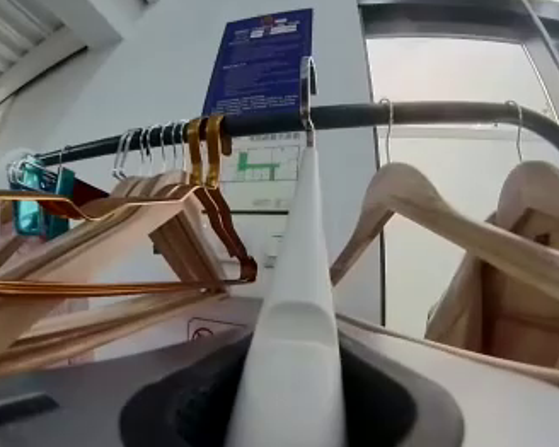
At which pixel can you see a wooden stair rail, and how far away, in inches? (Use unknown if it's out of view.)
unknown
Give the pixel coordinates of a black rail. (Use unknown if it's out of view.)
column 445, row 120
